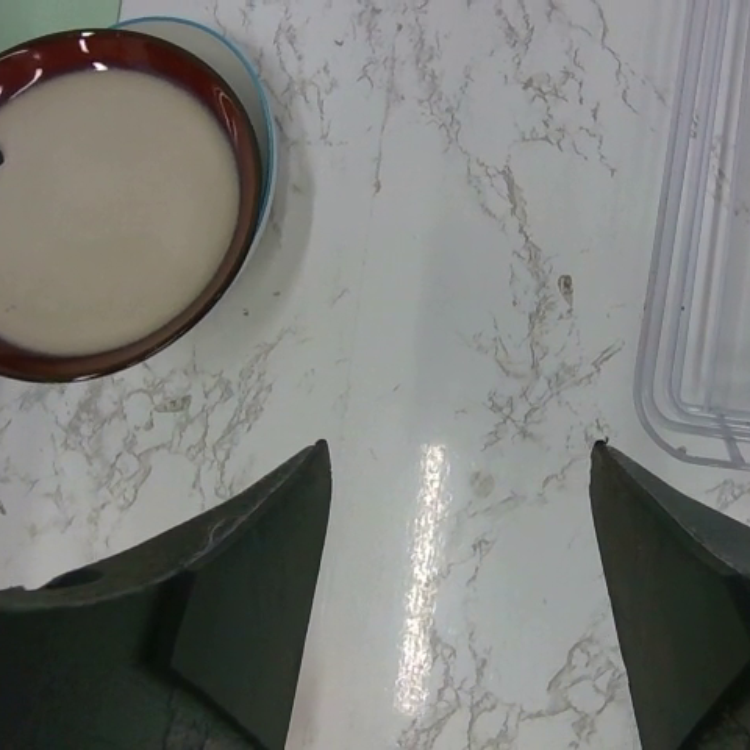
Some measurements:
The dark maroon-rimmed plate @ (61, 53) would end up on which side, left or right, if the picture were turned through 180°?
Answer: Right
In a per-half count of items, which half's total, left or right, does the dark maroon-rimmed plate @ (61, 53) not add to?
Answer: Right
